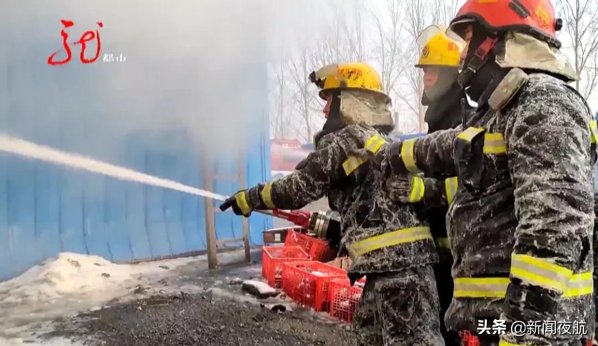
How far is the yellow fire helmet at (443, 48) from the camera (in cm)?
277.9
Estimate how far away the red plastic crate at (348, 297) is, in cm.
373.6
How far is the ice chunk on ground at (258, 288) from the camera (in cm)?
427.3
